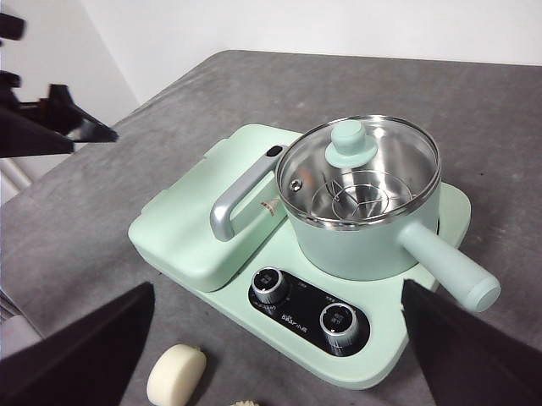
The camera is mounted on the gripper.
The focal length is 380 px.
How far should the hand move laterally to line up with the knob at column 269, row 285 (metres)?
=> Left 0.009 m.
How much does the wrist need to advance for the fingertips to be even with the lid (metres)?
=> Approx. 0.247 m.
Find the depth of the knob at column 269, row 285. (in metres)
=> Approx. 0.382 m.
Lateral offset direction of the lid relative to the TCP: left or right?
=> Right.
